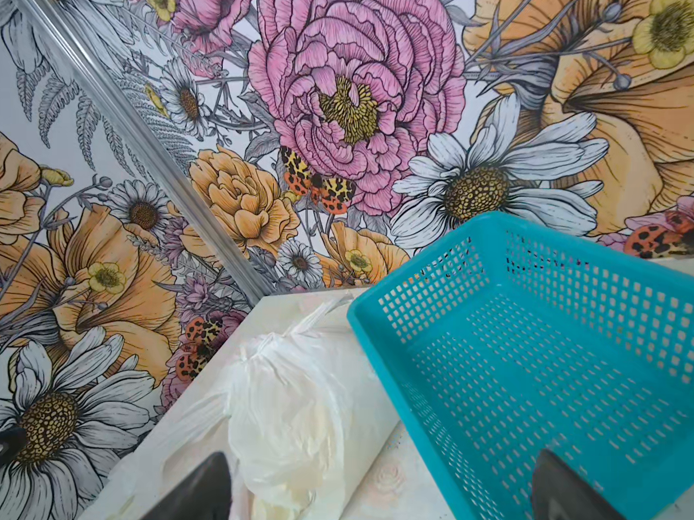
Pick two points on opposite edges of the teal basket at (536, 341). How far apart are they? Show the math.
Physical size ~ 31.5 cm
Opposite edges: (517, 218), (675, 498)
Size in the image = sqrt((675 - 517)**2 + (498 - 218)**2) = 322 px
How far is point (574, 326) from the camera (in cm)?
40.4
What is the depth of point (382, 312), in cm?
48.0
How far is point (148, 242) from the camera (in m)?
0.715
